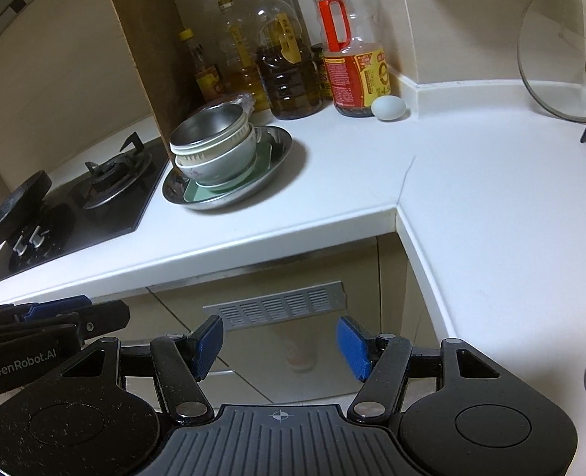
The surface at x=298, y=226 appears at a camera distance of 35.2 cm.
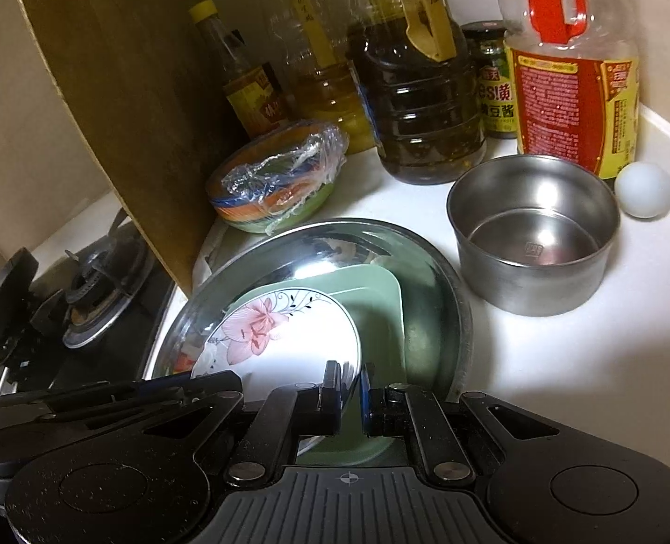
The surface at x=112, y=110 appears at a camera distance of 22.4 cm.
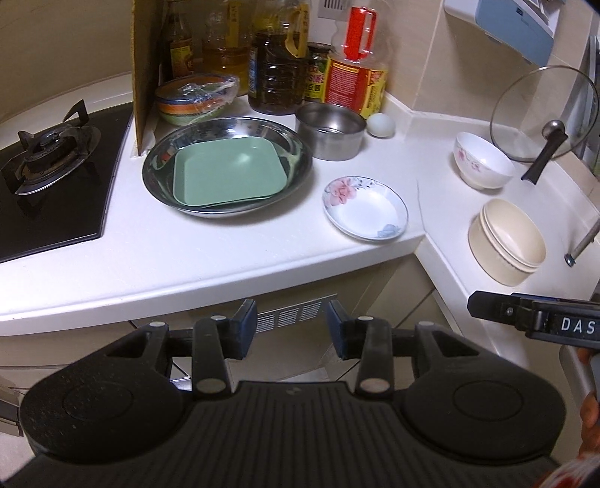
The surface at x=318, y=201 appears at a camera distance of 34.2 cm.
